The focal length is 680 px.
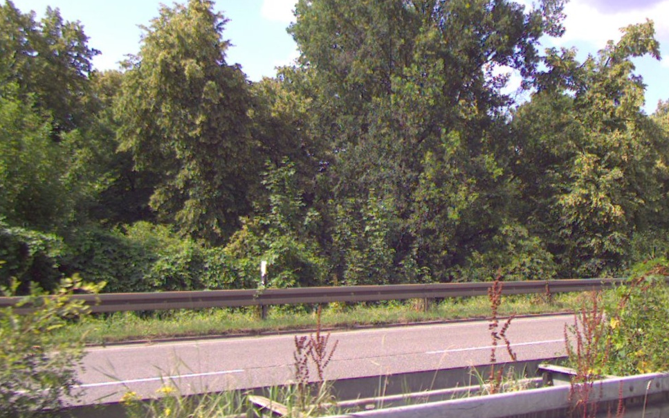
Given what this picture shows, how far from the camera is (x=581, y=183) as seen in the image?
95.8ft

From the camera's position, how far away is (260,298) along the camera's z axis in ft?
44.2

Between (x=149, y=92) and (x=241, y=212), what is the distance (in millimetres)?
6019

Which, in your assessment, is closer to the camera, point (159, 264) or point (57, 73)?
point (159, 264)

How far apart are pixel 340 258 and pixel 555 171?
524 inches

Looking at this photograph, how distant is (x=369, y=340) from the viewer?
36.9ft

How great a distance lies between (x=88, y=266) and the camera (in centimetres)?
1621

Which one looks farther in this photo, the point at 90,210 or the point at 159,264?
the point at 90,210

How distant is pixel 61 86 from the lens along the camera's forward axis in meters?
42.4

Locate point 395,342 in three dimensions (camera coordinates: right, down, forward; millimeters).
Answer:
(967, 2046, 10705)

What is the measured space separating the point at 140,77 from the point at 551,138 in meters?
18.5

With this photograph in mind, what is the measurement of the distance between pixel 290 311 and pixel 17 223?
736 centimetres

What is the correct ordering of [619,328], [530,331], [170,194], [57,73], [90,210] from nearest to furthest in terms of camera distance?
1. [619,328]
2. [530,331]
3. [170,194]
4. [90,210]
5. [57,73]

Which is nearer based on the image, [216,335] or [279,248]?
[216,335]

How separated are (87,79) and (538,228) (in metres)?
29.9

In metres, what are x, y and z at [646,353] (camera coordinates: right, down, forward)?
(1.90, 0.85, 4.05)

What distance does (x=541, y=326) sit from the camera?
42.1ft

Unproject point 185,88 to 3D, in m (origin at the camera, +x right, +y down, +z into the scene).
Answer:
(-5.95, -4.64, 27.85)

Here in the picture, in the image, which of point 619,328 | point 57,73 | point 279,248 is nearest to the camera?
point 619,328

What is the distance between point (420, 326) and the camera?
43.9 feet

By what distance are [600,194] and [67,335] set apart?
77.6 feet

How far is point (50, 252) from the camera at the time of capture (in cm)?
1419

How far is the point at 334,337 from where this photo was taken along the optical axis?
38.1 ft
